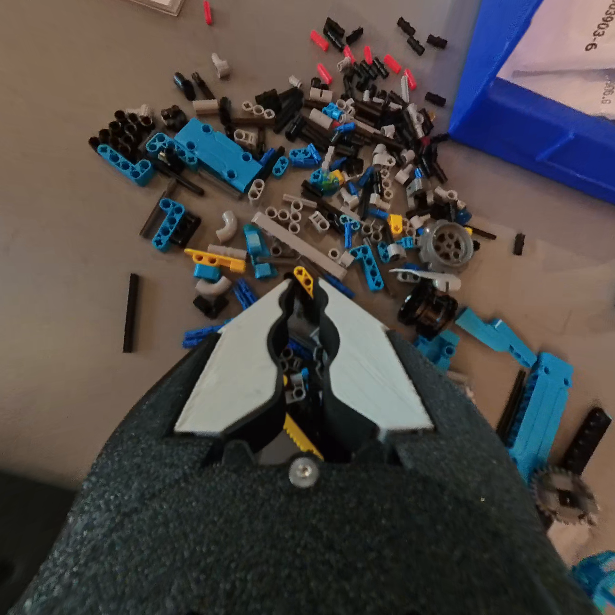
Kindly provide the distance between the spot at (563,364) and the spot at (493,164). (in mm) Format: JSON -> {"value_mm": 158}
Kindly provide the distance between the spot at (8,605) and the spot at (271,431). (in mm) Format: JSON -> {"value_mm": 159}
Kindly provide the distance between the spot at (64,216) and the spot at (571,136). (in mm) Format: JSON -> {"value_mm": 313}
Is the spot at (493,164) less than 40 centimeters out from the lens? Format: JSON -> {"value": true}
